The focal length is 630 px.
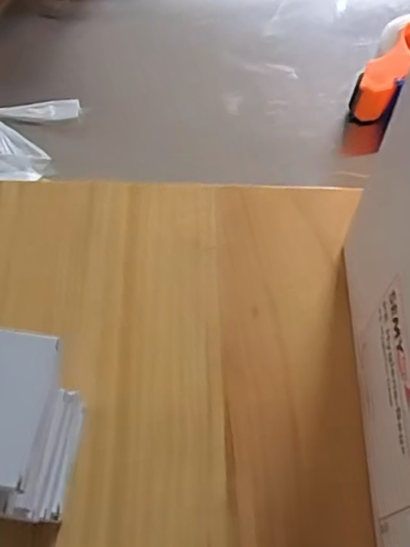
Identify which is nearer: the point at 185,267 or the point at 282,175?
the point at 185,267

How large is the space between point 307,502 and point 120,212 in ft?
1.017

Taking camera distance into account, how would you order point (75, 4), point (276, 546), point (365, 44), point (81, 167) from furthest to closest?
point (75, 4), point (365, 44), point (81, 167), point (276, 546)

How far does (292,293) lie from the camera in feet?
1.913

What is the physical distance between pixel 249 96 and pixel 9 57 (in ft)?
1.235

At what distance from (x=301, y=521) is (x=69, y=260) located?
30.5 centimetres

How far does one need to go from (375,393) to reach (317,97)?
1.372ft

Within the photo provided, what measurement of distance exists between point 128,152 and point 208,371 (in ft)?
0.990

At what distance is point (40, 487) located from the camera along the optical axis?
1.447 ft

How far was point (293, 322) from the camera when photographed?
576 mm

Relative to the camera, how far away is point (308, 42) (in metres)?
0.811

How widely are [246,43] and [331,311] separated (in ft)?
1.329

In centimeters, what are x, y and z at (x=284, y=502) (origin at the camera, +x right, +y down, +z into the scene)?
(6.4, 18.3, 51.9)

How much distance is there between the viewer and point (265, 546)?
504 mm

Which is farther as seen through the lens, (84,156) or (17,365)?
(84,156)

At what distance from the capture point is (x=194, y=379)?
0.559 m

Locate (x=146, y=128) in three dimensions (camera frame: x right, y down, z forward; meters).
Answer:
(-0.070, -0.174, 0.746)

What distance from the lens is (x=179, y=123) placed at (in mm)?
749

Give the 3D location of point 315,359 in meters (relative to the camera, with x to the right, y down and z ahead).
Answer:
(0.099, 0.076, 0.567)

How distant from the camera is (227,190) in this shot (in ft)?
2.054

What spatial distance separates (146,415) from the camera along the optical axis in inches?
21.60

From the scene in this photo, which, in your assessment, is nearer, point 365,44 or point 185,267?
point 185,267

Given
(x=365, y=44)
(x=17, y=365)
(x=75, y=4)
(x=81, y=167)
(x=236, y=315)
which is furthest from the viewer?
(x=75, y=4)
